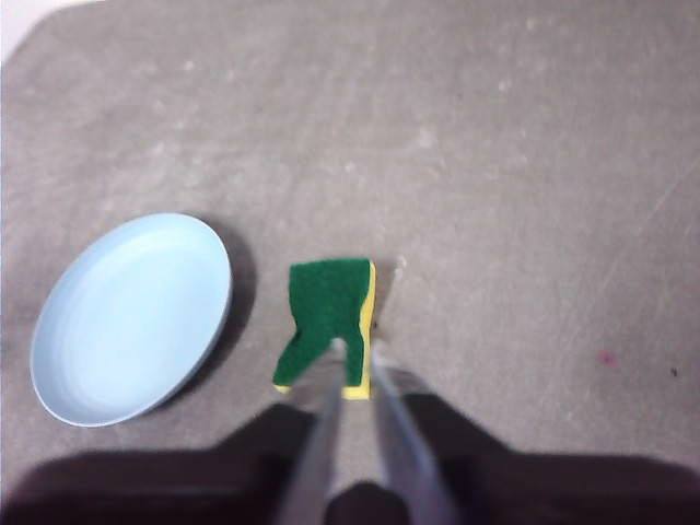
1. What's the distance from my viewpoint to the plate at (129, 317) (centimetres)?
45.9 cm
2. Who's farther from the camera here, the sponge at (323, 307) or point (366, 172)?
point (366, 172)
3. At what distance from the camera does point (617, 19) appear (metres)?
0.456 m
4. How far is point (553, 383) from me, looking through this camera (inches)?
12.7 in
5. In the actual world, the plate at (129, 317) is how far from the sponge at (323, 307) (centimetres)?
20.9 cm
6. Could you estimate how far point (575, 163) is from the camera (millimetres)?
396 mm
